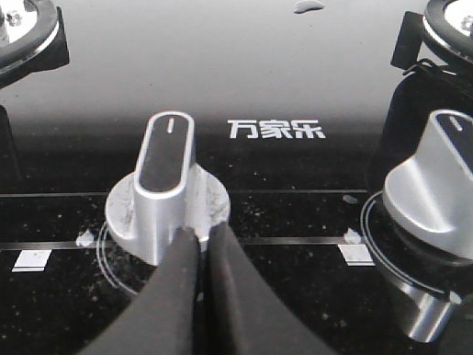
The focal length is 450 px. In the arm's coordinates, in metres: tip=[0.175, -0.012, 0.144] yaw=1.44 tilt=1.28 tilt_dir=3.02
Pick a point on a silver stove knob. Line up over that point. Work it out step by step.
Silver stove knob: pixel (165, 181)
Where the gripper would land: (201, 346)
Error right in the picture ≈ -0.011 m
Error up in the picture ≈ 0.023 m
Picture right, in the arm's axes = (cos(yaw), sin(yaw)) = (cos(1.44), sin(1.44)) = (0.130, 0.991)
Picture up, in the arm's axes = (-sin(yaw), cos(yaw)) = (-0.991, 0.130)
Move = error right × picture right + error up × picture up = -0.011 × (0.130, 0.991) + 0.023 × (-0.991, 0.130) = (-0.024, -0.008) m
New position = tip + move = (0.175, -0.012) + (-0.024, -0.008) = (0.151, -0.020) m
Length of the move = √((-0.024)² + (-0.008)²) = 0.025 m
Lined up already (within 0.02 m)? 0.025 ≥ 0.02, so no
